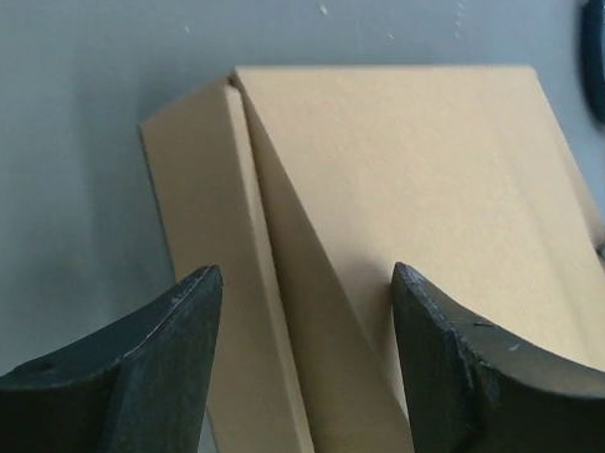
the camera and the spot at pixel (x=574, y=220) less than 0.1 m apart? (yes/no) No
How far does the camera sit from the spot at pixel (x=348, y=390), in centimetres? 14.5 cm
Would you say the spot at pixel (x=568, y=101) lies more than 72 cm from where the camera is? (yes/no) No
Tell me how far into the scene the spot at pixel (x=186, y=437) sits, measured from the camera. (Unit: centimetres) 11.1 cm
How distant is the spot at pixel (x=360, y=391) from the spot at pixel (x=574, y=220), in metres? 0.191 m
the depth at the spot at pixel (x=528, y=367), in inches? 2.9 in
